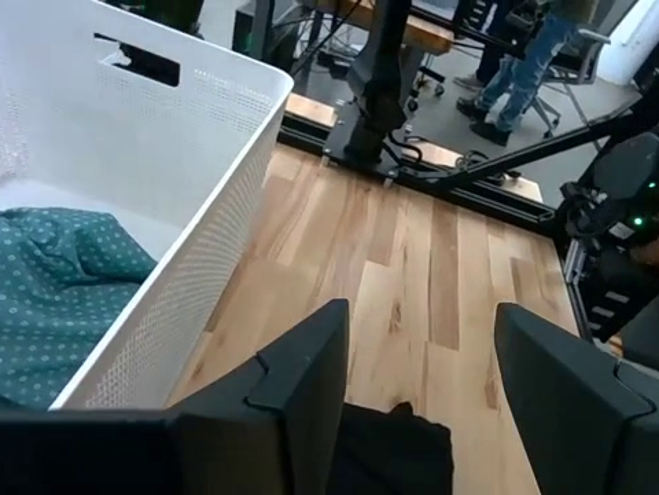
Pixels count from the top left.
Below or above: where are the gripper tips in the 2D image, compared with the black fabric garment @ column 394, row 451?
Above
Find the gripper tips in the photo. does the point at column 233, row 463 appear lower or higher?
Lower
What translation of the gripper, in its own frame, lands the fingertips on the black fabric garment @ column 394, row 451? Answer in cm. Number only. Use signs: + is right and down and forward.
(-0.2, 23.0, 19.7)
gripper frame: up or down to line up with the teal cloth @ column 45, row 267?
down
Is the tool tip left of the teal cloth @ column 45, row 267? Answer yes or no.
No
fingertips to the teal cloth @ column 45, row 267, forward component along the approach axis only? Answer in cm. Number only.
18.3
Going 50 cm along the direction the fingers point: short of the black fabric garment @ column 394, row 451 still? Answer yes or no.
No
